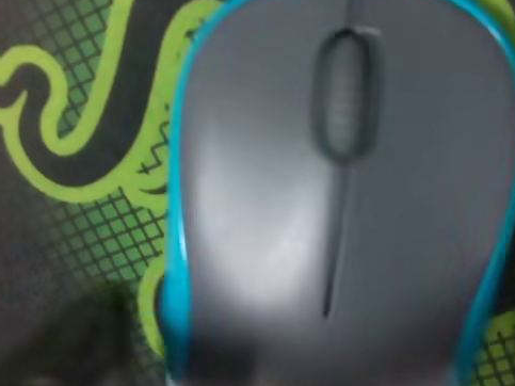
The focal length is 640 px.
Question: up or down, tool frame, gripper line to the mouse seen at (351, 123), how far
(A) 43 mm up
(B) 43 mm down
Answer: A

